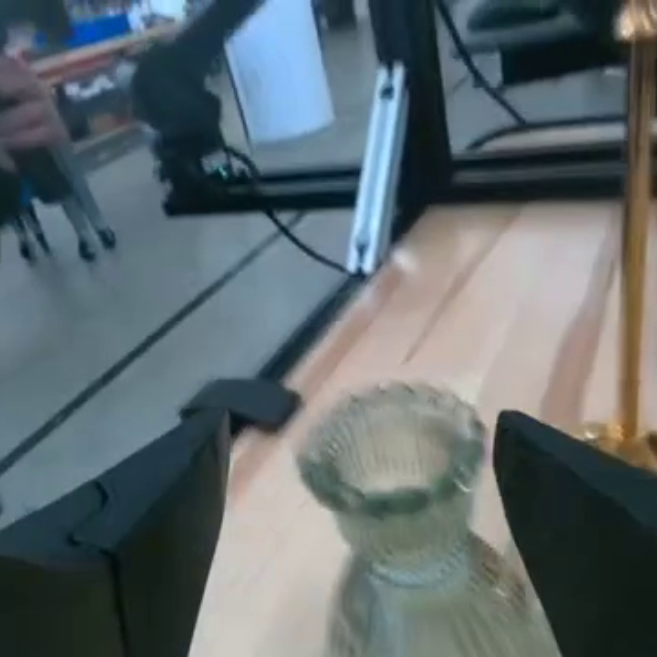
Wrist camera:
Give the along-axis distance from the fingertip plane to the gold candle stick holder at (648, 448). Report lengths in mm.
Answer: 67 millimeters
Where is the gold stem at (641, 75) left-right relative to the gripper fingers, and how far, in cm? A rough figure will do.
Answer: 6 centimeters to the right
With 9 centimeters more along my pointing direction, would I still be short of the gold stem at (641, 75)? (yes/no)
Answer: no
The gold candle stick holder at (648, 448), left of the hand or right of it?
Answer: right
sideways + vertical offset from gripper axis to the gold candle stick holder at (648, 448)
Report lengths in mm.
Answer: 97 millimeters to the right, then 45 millimeters down
